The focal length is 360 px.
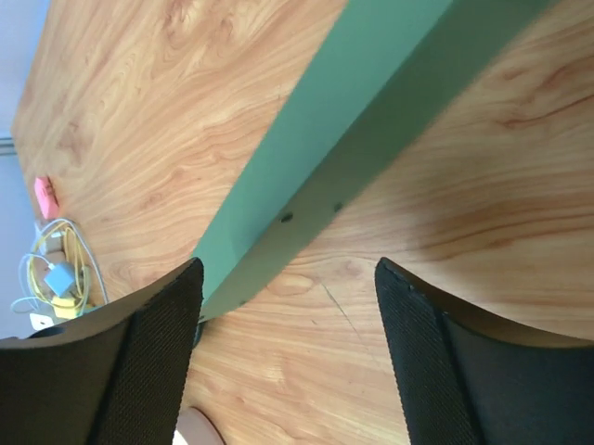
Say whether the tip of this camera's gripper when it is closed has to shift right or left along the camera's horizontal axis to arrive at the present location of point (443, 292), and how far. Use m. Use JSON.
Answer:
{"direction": "right", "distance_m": 0.045}

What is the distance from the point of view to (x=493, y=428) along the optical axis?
6.8 cm

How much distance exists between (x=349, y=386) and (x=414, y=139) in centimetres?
13.9

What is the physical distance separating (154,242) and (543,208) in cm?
31.7

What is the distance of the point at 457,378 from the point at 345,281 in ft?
0.356

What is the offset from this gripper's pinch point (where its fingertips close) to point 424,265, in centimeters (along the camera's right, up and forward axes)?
(5.7, 0.1, 0.3)

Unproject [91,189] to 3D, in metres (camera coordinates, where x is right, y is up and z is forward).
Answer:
(-0.257, 0.040, 0.455)

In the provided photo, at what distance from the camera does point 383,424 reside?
188 millimetres

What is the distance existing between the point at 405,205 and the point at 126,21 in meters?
0.281

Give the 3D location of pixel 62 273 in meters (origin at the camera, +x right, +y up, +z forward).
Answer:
(-0.362, -0.084, 0.560)

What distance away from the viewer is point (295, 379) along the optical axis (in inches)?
9.23

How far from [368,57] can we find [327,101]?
0.060ft

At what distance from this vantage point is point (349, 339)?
0.631 ft

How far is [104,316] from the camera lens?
87 millimetres

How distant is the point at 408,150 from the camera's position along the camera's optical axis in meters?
0.147

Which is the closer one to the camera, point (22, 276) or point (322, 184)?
point (322, 184)

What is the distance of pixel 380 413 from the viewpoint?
188mm

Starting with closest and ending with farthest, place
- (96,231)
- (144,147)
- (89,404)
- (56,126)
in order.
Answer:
(89,404)
(144,147)
(96,231)
(56,126)

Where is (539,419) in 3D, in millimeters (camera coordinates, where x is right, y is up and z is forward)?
(39, -31, 56)

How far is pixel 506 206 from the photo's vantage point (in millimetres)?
125

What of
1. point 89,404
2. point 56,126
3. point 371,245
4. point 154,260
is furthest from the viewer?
point 56,126

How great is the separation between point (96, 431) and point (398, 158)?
13.4cm

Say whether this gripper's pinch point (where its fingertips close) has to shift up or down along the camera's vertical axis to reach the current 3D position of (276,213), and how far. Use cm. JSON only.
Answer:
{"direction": "up", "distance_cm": 2.3}

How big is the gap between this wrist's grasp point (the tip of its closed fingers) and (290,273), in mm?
67

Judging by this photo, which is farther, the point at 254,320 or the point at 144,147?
the point at 144,147

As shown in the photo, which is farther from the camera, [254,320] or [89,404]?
[254,320]

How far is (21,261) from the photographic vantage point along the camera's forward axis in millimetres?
794
